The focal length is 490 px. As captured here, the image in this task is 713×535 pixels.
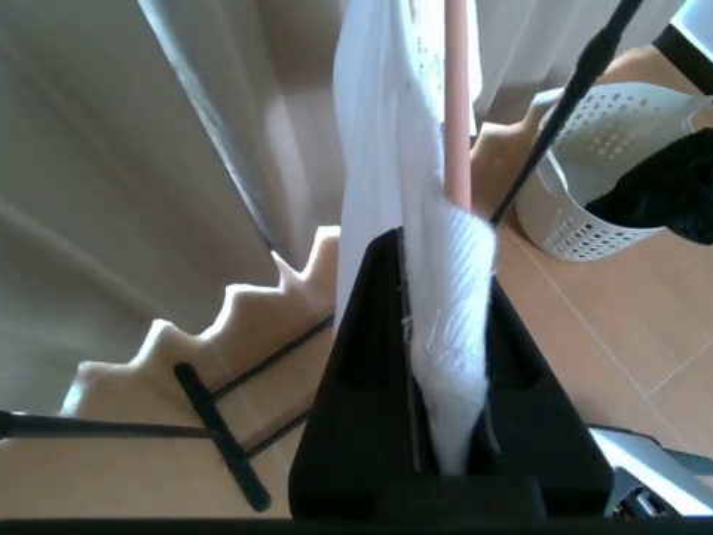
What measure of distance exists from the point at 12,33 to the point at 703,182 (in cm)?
116.8

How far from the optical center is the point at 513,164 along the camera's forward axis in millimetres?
1407

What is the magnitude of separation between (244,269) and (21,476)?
0.726m

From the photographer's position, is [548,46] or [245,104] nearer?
[245,104]

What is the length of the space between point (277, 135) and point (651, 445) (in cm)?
92.2

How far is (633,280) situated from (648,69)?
0.746 metres

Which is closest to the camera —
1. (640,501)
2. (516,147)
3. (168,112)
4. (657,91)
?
(168,112)

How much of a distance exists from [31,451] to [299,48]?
3.799 ft

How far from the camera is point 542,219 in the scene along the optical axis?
115.8 cm

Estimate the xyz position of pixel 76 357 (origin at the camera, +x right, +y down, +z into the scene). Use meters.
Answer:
(-0.630, 0.203, 1.125)

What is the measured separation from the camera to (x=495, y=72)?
1.053 metres

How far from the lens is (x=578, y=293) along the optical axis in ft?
4.186

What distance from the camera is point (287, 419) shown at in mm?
1192

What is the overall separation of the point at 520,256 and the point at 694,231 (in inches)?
16.93

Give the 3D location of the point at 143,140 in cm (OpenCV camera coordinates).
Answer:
(-27.6, -16.6, 64.4)

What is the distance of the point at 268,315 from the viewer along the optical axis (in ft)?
4.224

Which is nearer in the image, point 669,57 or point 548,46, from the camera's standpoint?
point 548,46

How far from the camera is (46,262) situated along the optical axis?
0.738 meters

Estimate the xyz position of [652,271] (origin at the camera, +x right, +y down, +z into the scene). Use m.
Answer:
(0.821, 0.010, 1.290)

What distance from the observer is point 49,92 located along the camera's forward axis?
524 millimetres

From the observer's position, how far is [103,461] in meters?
1.194

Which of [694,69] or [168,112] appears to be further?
[694,69]

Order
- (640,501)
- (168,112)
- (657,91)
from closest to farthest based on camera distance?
1. (168,112)
2. (640,501)
3. (657,91)
